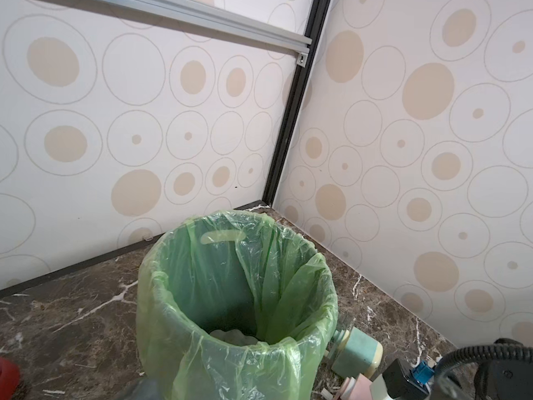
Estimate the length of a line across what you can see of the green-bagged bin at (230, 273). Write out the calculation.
Physical size ~ 17.8 cm
Edges: (138, 347), (325, 347)
Apparent size = 325 - 138 = 187 px
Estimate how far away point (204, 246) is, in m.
0.36
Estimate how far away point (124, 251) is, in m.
0.59
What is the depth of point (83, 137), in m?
0.46
